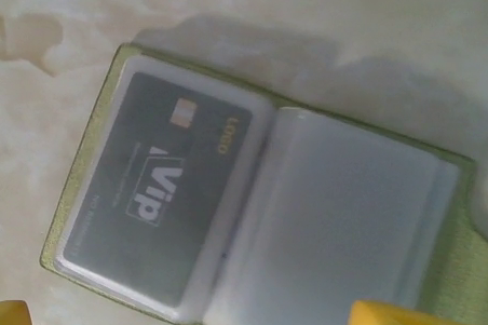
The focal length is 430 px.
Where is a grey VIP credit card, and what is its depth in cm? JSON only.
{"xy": [162, 173], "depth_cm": 17.6}
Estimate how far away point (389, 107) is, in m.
0.178
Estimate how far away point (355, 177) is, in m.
0.167
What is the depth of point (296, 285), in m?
0.166
